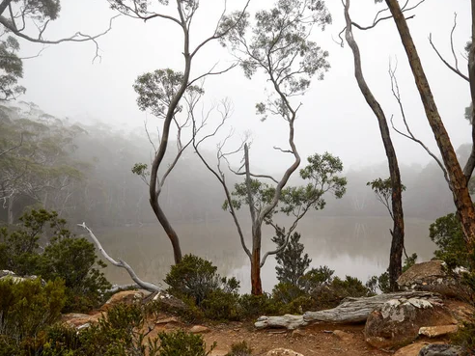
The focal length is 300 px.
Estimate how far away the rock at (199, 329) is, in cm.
484.0
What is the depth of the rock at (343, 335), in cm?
411.7
